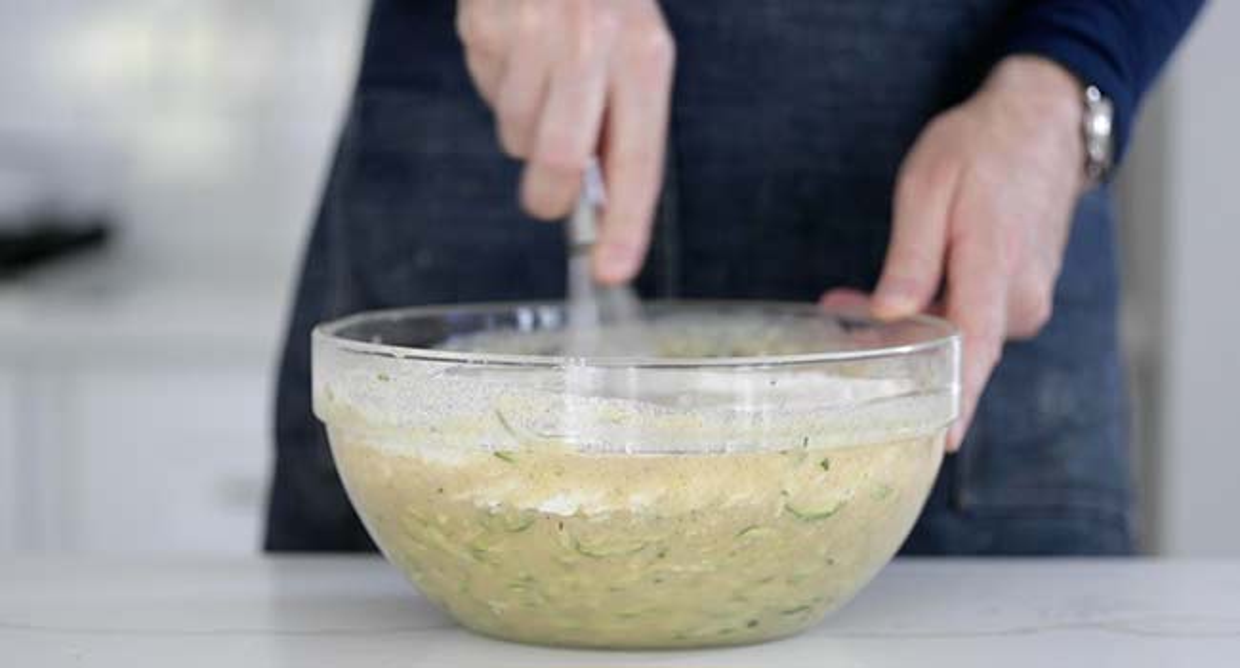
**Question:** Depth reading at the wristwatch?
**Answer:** approximately 1.27 m

